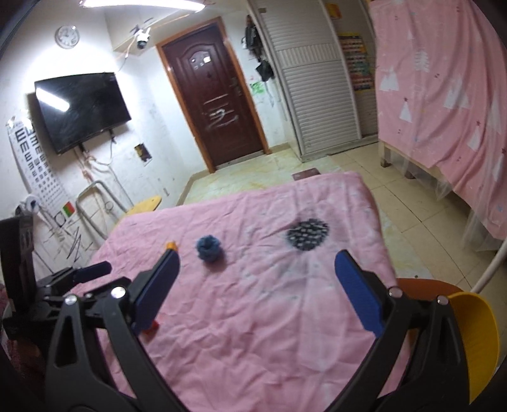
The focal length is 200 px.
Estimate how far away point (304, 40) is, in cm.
138.8
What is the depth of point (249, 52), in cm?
189.4
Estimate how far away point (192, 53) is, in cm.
189.4
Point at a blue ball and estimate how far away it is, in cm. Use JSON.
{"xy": [208, 248], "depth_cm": 23.2}
